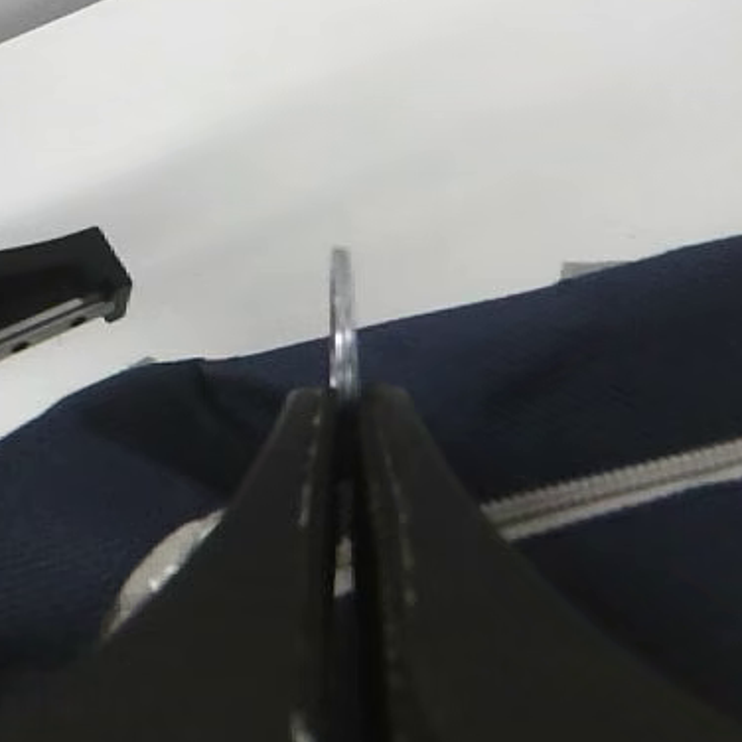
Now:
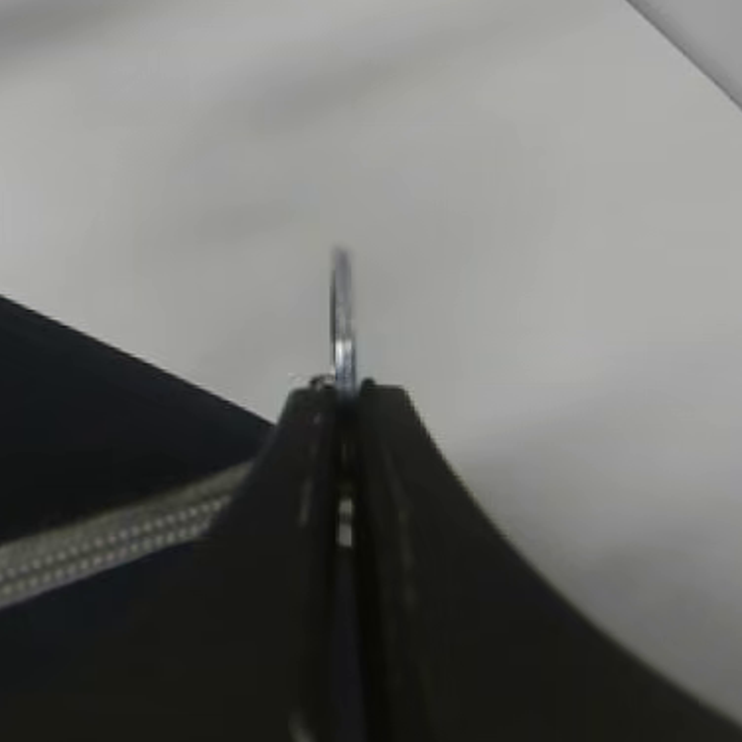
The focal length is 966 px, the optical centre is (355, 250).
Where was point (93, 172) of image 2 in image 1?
[442, 268]
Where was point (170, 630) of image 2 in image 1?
on the gripper
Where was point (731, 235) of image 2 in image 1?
out of view
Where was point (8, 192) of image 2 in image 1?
[367, 284]
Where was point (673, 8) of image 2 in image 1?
out of view
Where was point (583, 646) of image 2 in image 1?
on the gripper
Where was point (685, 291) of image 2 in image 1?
out of view
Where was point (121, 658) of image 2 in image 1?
on the gripper
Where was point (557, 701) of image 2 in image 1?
on the gripper
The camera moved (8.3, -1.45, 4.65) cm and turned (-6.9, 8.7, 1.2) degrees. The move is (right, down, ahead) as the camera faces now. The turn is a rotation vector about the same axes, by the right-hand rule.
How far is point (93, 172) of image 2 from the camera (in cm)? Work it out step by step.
Match in image 1: (442, 268)
Lens distortion: small
With the camera's turn undone = (442, 268) rotated by (6.9, -8.7, -1.2) degrees = (294, 151)
Disparity in x = 294 − 93 = 201 px
Pixels from centre = 294 − 355 = -61 px
Depth = (focal length × move right − pixels from centre × move ahead) / disparity = (966 × 8.3 − (-61) × 4.65) / 201 = (8017.8 − (-283.65)) / 201 = 8301.45 / 201 = 41.3 cm
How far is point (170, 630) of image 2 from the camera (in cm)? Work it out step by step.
Match in image 1: it moves with the camera, so can't triangulate
Estimated depth ≈ 7.0 cm
